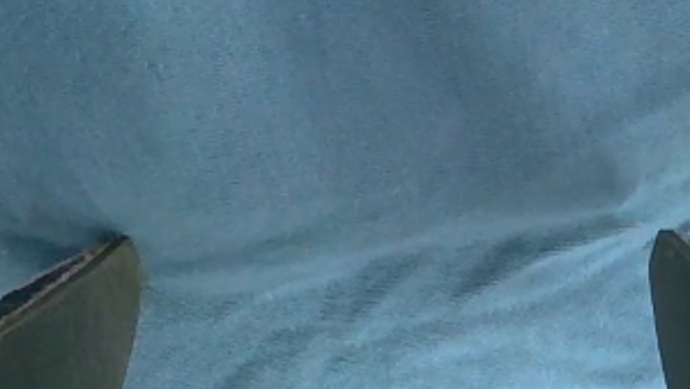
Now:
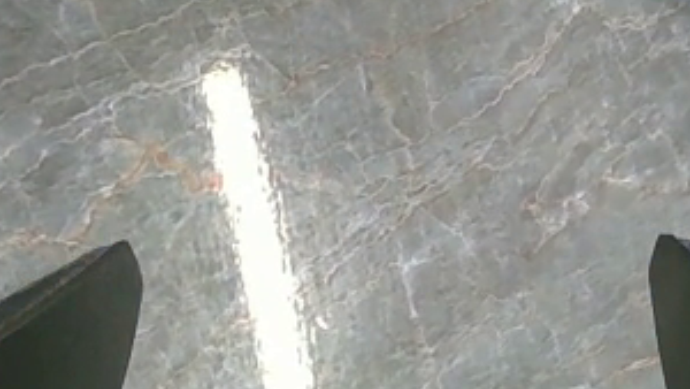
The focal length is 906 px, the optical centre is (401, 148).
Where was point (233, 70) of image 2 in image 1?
out of view
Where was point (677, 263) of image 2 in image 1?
on the gripper
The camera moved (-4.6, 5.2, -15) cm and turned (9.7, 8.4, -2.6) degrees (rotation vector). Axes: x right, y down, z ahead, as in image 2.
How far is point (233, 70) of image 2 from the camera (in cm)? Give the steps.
In image 1: out of view, so can't triangulate
Depth by eye ≈ 29.7 cm
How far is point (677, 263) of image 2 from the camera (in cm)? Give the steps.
In image 1: it moves with the camera, so can't triangulate
Depth by eye ≈ 13.5 cm
